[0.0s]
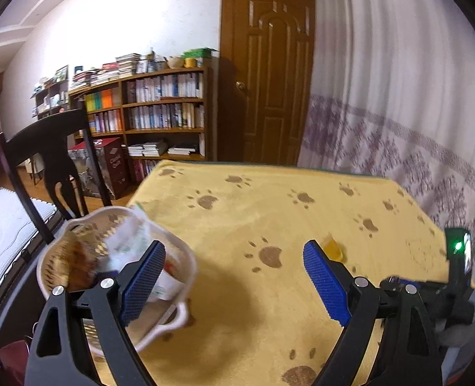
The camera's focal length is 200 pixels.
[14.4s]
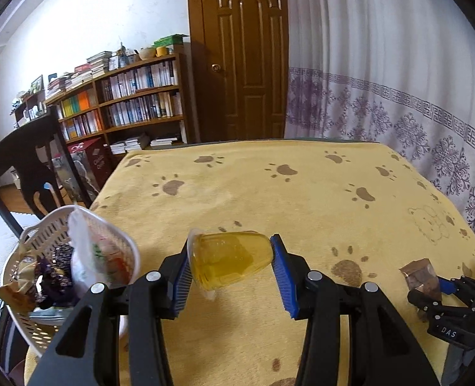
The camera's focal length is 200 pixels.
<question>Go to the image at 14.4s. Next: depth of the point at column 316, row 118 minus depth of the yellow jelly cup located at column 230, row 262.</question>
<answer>111.9 centimeters behind.</answer>
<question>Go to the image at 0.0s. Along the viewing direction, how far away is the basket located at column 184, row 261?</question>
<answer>Somewhere near 20.3 centimeters.</answer>
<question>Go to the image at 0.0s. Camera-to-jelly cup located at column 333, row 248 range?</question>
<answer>Depth: 27.2 centimeters.</answer>
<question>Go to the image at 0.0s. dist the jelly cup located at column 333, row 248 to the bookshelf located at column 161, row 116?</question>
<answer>168.9 centimeters or so.</answer>
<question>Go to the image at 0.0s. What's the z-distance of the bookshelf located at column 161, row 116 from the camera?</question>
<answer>It's 153.7 centimeters away.</answer>
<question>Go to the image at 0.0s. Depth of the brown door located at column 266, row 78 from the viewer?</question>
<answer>It's roughly 146.9 centimeters from the lens.</answer>
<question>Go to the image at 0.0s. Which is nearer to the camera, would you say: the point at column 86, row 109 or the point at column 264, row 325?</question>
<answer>The point at column 264, row 325, I think.</answer>
